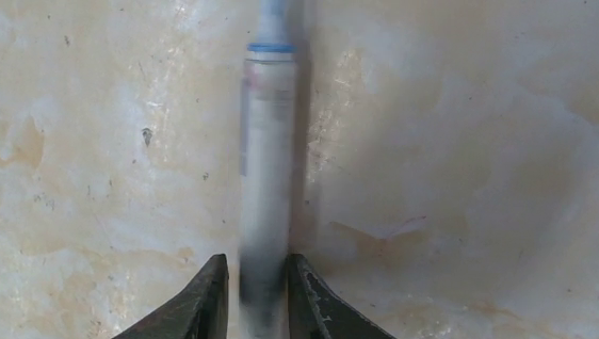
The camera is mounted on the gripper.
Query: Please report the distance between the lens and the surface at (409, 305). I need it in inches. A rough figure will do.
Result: 6in
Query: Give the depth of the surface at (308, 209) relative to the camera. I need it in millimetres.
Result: 145mm
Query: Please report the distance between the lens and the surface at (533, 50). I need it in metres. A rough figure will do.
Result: 0.12m
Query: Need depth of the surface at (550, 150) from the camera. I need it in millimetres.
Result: 120mm
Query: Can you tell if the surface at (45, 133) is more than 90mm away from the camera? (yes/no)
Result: yes
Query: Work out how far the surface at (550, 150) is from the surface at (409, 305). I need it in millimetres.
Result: 59mm
